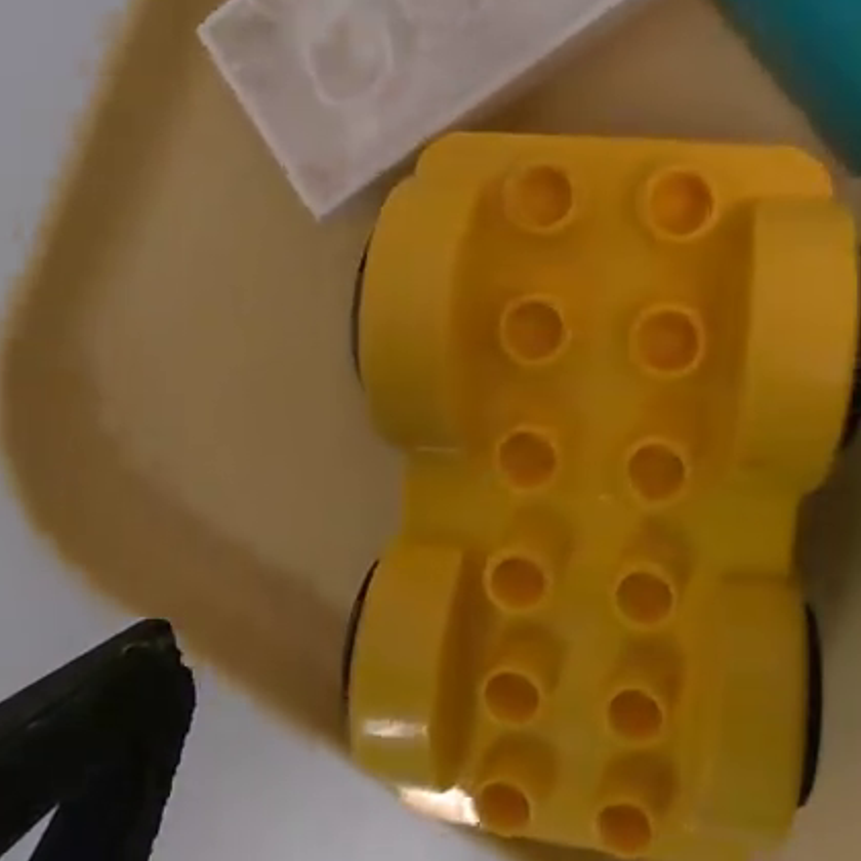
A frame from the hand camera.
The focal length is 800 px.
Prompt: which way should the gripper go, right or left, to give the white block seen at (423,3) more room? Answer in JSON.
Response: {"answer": "right"}

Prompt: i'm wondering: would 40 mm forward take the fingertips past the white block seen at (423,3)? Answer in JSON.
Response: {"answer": false}

